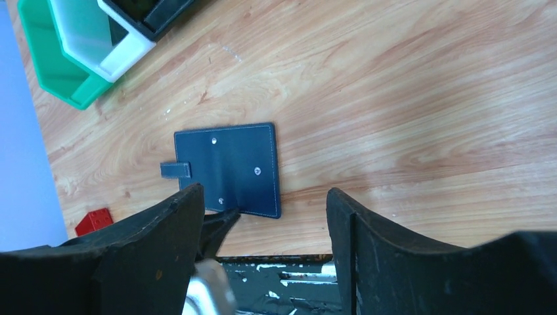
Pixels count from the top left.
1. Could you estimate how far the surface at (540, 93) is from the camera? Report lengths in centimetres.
Depth: 17.8 cm.
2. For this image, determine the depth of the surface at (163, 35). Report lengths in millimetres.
That's 341 mm.
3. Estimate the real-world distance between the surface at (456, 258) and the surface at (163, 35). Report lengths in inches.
14.9 in
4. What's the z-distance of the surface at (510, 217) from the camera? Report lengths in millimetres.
196 mm, roughly.
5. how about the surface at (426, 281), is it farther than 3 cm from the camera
yep
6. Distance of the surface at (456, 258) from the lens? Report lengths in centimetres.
It's about 4.2 cm away.
